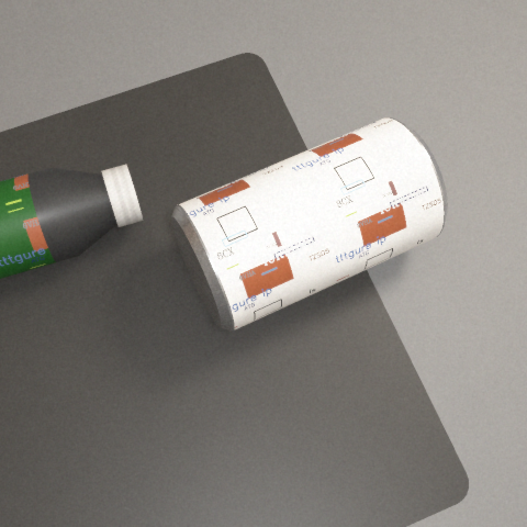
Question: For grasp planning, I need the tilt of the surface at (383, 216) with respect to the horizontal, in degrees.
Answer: 39

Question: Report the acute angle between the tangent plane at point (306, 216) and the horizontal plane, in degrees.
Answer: 14

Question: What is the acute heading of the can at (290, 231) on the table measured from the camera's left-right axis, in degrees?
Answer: 26

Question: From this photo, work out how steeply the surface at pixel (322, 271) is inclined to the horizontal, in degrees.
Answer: 64

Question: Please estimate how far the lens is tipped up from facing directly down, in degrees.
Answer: 21

